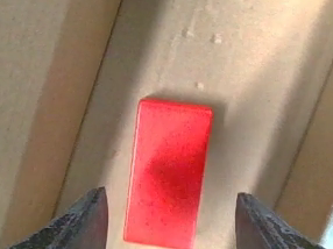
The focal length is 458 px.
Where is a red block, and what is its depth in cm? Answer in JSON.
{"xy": [169, 171], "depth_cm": 17.6}
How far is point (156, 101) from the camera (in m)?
0.17
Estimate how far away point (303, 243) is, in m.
0.10
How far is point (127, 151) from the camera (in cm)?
19.2
